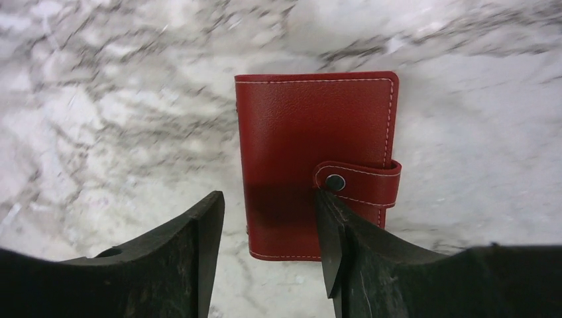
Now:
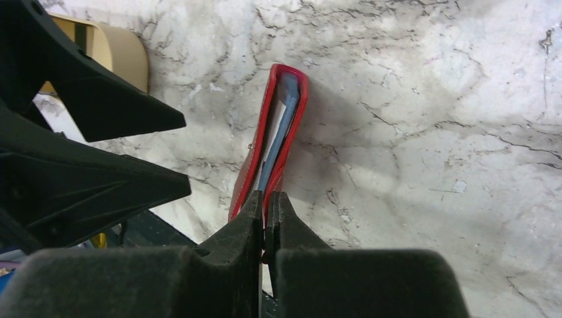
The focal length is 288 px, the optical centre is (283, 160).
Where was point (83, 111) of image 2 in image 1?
moved
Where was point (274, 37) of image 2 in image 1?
[87, 155]
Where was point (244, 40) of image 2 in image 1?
[54, 158]
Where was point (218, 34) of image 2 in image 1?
[18, 152]
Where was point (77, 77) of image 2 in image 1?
moved
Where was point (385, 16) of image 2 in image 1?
[193, 139]
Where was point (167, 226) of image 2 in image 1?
out of view
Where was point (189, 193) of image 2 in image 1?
moved
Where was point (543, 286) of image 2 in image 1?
out of view
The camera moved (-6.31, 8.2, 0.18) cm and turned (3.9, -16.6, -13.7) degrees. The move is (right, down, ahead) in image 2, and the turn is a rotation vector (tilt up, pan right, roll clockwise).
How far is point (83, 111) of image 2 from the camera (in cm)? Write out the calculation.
In image 1: it moved, so can't triangulate
Depth by eye: about 20.1 cm
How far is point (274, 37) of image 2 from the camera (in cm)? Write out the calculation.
In image 1: (87, 155)
Lens distortion: small
Corrected for the turn = (87, 155) rotated by (-3.9, 16.6, 13.7) degrees = (195, 143)
Shift in y = 143 - 37 = 106 px
Pixels from centre = 143 - 160 = -17 px
Depth = (focal length * move down - pixels from centre * move ahead) / shift = (288 * 8.2 - (-17) * 0.18) / 106 = (2361.6 - (-3.06)) / 106 = 2364.66 / 106 = 22.3 cm
